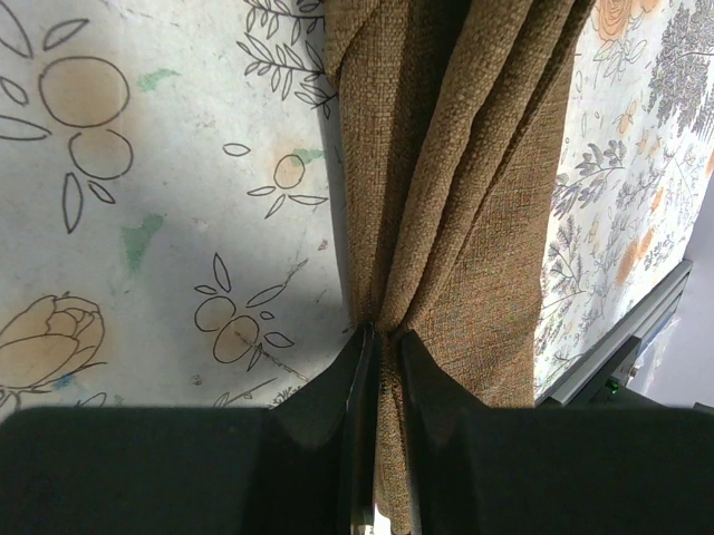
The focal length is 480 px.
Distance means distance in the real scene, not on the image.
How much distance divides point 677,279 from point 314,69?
58.4 centimetres

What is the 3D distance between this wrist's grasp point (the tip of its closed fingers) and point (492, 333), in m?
0.051

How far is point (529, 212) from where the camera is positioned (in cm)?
16.6

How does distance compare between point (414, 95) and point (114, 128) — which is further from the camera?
point (414, 95)

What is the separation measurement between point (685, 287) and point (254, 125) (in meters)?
0.679

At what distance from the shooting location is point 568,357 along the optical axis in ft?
1.079

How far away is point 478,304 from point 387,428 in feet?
0.169

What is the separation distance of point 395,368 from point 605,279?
24.6 cm

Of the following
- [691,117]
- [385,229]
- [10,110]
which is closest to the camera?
[10,110]

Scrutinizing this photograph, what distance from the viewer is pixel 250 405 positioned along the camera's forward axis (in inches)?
5.07

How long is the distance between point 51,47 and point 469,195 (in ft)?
0.311

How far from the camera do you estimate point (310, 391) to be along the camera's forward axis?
93 mm

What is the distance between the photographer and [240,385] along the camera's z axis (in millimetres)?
124

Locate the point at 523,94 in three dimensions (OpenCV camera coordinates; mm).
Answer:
(46, -47, 127)

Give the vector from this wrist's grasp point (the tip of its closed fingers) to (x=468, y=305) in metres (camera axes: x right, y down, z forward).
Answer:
(0.029, -0.007, 0.013)

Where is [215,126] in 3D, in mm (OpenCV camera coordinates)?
(-27, -28, 97)

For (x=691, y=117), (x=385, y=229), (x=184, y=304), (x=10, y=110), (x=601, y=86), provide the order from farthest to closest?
(x=691, y=117) → (x=601, y=86) → (x=385, y=229) → (x=184, y=304) → (x=10, y=110)

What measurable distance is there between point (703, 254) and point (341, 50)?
25.48 inches

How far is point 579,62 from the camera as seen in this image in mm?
192

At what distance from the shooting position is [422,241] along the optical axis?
4.94 inches

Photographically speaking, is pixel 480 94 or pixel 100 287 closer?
pixel 100 287

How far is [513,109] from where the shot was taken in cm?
12.8

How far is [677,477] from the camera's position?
0.029 metres

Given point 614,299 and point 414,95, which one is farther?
point 614,299

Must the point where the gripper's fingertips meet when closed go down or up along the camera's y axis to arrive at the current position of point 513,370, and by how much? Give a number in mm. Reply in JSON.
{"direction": "down", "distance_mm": 25}

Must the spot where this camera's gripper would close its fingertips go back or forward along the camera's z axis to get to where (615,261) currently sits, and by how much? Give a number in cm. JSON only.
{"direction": "forward", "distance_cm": 18.1}

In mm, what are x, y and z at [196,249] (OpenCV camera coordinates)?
(-33, -4, 103)
